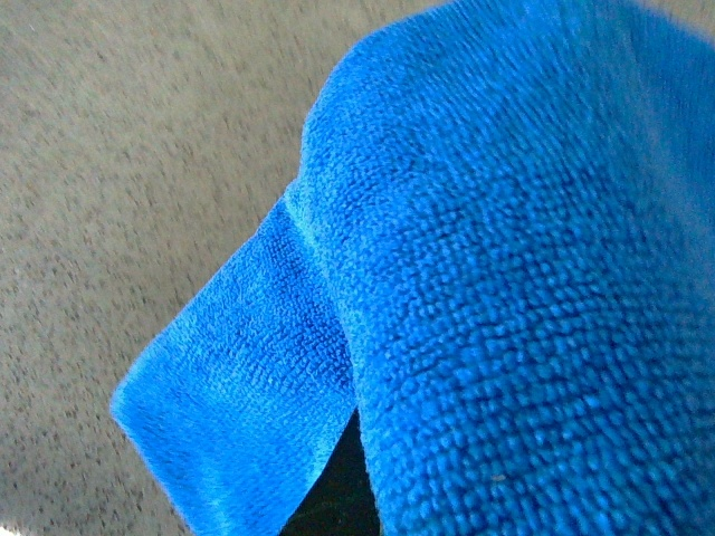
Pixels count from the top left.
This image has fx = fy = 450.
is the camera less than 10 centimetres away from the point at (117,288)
No
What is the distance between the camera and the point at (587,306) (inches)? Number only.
2.4
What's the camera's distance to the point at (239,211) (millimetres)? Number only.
221
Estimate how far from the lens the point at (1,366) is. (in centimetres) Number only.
22.2
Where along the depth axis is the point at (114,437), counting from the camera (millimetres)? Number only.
200
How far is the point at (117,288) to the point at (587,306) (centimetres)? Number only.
22.2
